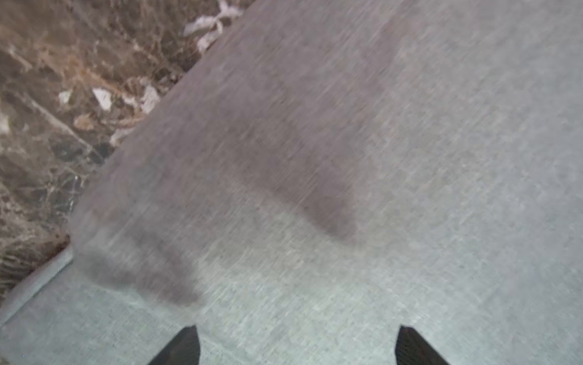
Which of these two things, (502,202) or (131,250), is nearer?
(131,250)

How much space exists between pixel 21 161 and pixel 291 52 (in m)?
0.148

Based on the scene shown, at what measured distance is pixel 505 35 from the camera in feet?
0.384

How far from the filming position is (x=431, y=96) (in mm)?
114

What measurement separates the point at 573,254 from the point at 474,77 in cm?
11.9

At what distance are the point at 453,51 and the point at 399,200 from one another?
64mm

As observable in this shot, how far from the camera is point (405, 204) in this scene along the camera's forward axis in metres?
0.120

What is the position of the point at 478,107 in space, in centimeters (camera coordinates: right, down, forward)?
(8.5, -3.2, 11.9)

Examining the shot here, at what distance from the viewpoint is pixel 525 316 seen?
5.69 inches

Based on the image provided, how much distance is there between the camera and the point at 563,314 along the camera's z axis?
0.150 metres

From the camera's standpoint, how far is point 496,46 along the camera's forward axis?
0.384 feet

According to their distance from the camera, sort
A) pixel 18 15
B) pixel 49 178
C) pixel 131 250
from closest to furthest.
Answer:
pixel 131 250
pixel 18 15
pixel 49 178

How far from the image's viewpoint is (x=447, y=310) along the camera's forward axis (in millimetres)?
133

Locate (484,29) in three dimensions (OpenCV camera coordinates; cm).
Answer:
(8.4, -6.2, 11.5)

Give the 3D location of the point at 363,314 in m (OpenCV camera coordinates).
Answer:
(0.036, 0.060, 0.127)

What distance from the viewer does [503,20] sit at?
116 millimetres

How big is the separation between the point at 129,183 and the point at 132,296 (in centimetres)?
4.4

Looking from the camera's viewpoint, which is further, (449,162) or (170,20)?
(170,20)

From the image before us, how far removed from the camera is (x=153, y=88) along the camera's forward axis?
5.74 inches

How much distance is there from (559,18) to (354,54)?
0.103 meters

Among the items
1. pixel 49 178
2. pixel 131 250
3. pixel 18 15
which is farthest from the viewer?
pixel 49 178

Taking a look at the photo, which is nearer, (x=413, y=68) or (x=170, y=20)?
(x=413, y=68)

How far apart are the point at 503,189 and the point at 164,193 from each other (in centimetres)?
15.5
